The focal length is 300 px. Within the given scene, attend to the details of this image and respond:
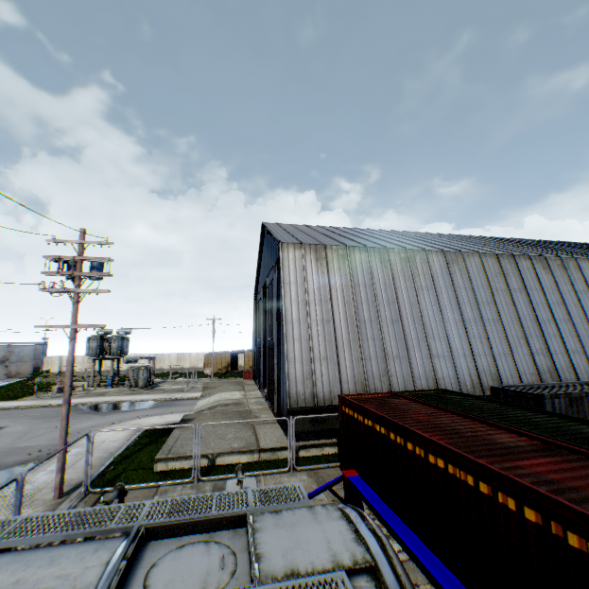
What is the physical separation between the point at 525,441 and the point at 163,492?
11.5 meters

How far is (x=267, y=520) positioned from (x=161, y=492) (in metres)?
9.34

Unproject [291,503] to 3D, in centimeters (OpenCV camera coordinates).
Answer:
(-4, 302, 439)

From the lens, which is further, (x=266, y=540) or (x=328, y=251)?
(x=328, y=251)

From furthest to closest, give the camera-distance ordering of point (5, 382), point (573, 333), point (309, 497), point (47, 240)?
point (5, 382) → point (573, 333) → point (47, 240) → point (309, 497)

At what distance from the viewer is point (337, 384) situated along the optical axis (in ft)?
53.0

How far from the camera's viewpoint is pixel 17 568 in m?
3.25

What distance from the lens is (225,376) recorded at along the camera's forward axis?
4787 cm

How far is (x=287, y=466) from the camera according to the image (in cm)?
1242

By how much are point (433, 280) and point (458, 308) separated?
2370 millimetres

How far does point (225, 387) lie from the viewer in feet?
110

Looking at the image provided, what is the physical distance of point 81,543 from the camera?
3.73 metres

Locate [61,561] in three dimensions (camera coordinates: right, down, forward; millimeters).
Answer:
(-2544, 2918, 3348)

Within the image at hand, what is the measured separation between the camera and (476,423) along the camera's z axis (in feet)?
28.3

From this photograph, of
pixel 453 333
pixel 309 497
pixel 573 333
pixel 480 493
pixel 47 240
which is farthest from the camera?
pixel 573 333

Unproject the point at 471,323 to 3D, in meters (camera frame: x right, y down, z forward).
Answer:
(11.31, 1.87, 19.22)

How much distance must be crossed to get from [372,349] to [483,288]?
9.65 m

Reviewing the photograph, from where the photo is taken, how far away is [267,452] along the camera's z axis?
13.9 m

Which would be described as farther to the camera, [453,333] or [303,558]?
[453,333]

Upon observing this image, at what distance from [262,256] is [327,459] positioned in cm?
2354

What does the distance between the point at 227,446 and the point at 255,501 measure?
1089 cm

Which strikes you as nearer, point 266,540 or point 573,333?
point 266,540

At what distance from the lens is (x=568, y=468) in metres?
5.55
